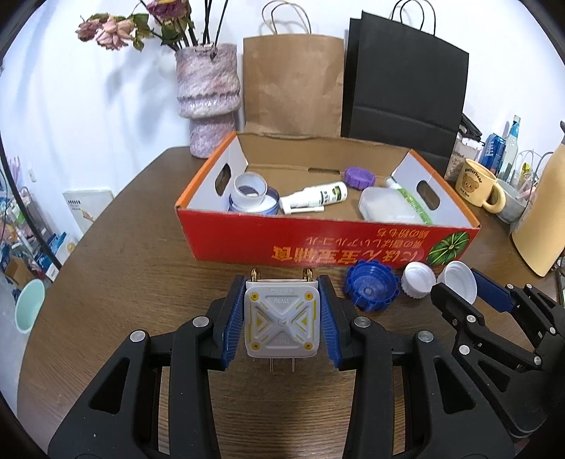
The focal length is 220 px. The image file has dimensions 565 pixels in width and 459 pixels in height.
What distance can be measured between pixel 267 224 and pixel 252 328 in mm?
98

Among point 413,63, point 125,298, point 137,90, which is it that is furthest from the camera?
point 137,90

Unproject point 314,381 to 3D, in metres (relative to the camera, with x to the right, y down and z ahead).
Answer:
(0.026, 0.120, 0.132)

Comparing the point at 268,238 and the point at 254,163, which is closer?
the point at 268,238

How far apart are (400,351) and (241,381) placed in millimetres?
126

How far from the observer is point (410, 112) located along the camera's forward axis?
321 mm

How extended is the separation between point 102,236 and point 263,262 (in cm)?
24.8

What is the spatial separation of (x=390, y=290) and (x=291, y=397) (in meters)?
0.129

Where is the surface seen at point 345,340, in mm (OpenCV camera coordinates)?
(23, 41, 66)

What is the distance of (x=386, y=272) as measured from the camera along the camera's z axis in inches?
7.58

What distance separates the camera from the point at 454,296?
0.106m

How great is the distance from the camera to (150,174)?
14.80 inches

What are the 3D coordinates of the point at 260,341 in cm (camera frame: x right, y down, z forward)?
(-0.9, 5.3, 8.8)

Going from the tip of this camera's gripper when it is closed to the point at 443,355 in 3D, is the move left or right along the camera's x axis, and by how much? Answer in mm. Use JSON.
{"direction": "right", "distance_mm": 56}

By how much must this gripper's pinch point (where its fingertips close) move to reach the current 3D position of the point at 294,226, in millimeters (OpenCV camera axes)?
(11, -33, 45)

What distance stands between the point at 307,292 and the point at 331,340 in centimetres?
2.9

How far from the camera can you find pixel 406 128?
34.2 centimetres

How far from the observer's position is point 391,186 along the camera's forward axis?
310 millimetres

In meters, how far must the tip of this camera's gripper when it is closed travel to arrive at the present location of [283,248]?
0.068

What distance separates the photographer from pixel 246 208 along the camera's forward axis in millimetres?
270

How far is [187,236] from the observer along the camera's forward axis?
0.196m

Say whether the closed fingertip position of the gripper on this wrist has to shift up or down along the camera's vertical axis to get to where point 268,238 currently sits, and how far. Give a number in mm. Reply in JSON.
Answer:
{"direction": "up", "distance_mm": 22}

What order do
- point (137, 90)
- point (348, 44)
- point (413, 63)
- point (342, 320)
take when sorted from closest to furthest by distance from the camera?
point (342, 320), point (413, 63), point (348, 44), point (137, 90)

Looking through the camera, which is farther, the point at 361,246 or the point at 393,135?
the point at 393,135

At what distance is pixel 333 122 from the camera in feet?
1.272

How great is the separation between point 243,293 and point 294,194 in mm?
197

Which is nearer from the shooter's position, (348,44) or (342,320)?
(342,320)
